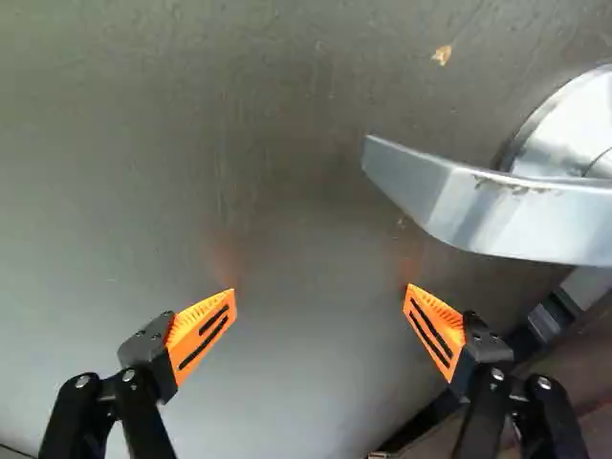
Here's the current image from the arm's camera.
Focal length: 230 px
Tell me how far into the scene the spot at <76, 430> sits, measured from the camera. I need it in m.
0.079 meters
Depth to the spot at <487, 400>, please. I need it in m.
0.093 meters
How far is the spot at <73, 398> from me, looking through this camera (m)?
0.090 meters
In this photo, does the spot at <261, 39> lie less than 0.05 meters from the point the shot was taken from? Yes or no?
no
